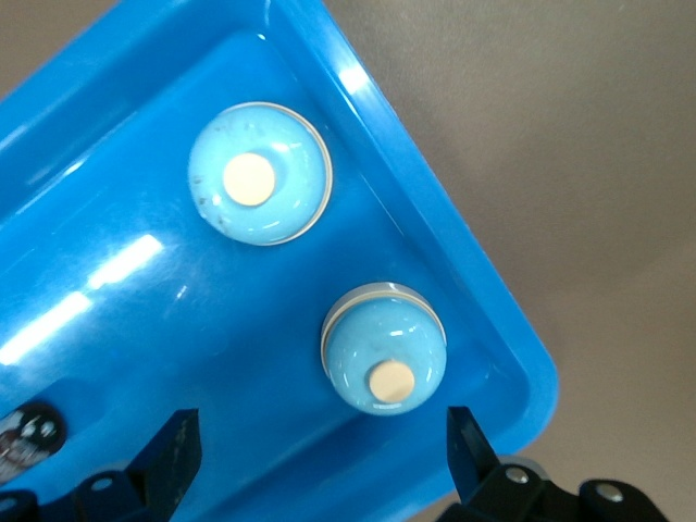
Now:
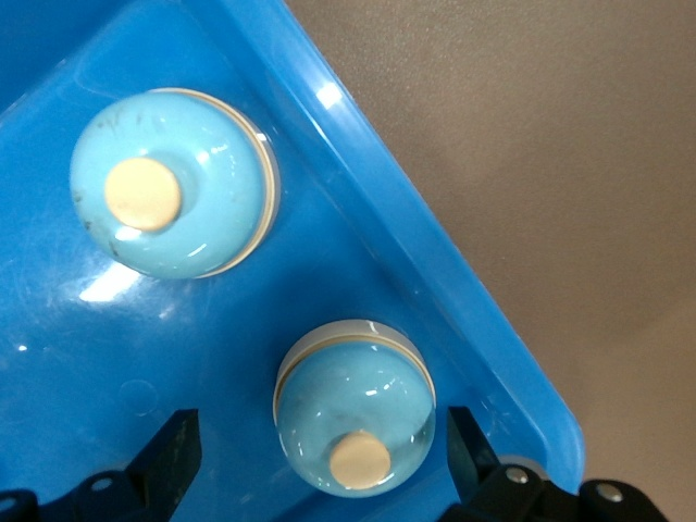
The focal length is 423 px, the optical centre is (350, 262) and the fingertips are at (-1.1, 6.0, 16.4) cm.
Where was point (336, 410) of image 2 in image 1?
[373, 345]
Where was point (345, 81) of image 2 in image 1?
[385, 98]
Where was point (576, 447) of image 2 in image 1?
[554, 389]
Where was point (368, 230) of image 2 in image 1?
[400, 213]
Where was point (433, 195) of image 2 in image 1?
[449, 187]
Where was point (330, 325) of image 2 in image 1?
[366, 286]
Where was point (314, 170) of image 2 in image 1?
[360, 166]
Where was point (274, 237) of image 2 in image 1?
[327, 216]
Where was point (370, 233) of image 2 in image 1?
[402, 215]
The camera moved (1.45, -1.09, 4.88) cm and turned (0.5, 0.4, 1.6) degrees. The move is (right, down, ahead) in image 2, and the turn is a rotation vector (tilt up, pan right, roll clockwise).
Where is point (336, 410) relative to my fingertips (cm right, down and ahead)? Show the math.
In image 1: (373, 345)
Lens distortion: small
Without the rotation = (373, 345) rotated by (-0.5, -0.4, -1.6) degrees = (372, 348)
Parallax in y = 348 - 410 = -62 px
Pixels from centre = 348 - 262 = 86 px
Depth = (focal length · move down - pixels from centre · move ahead) / parallax = (423 · (-1.09) - 86 · 4.88) / (-62) = (-461.07 - 419.68) / (-62) = -880.75 / (-62) = 14.2 cm
Right of the camera = (x - centre x) · depth / focal length = (336 - 350) · 14.2 / 423 = -0.5 cm
Down from the camera = (y - centre y) · depth / focal length = (410 - 262) · 14.2 / 423 = 5.0 cm
Offset = (right, down, depth) - fingertips = (-0.5, 5.0, 14.2) - (-1.1, 6.0, 16.4) = (0.6, -1.0, -2.2) cm
If I closed now, would that point be between the fingertips? maybe
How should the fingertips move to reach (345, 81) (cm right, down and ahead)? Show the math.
In image 1: (385, 98)
Lens distortion: small
Without the rotation = (385, 98) rotated by (-0.5, -0.4, -1.6) degrees = (377, 101)
Parallax in x = 377 - 345 = 32 px
Pixels from centre = 377 - 350 = 27 px
Depth = (focal length · move right - pixels from centre · move ahead) / parallax = (423 · 1.45 - 27 · 4.88) / 32 = (613.35 - 131.76) / 32 = 481.59 / 32 = 15.0 cm
Right of the camera = (x - centre x) · depth / focal length = (345 - 350) · 15.0 / 423 = -0.2 cm
Down from the camera = (y - centre y) · depth / focal length = (81 - 262) · 15.0 / 423 = -6.4 cm
Offset = (right, down, depth) - fingertips = (-0.2, -6.4, 15.0) - (-1.1, 6.0, 16.4) = (0.9, -12.4, -1.4) cm
If I closed now, would that point be between the fingertips? no
